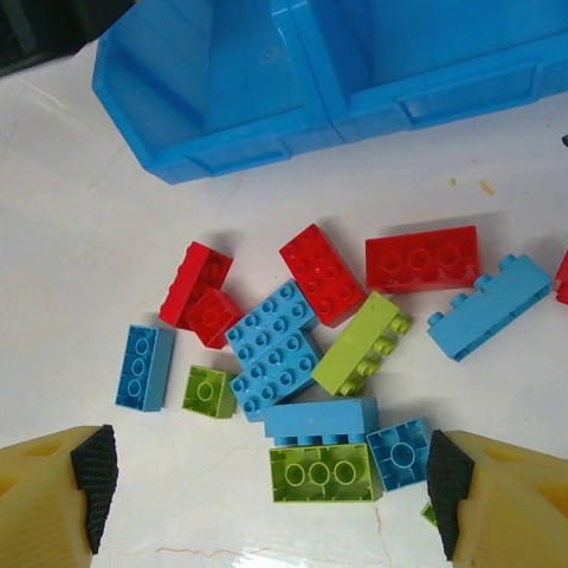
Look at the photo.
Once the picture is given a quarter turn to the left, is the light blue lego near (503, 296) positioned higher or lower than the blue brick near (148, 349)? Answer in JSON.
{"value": "higher"}
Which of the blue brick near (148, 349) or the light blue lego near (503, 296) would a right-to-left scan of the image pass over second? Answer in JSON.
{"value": "the blue brick"}
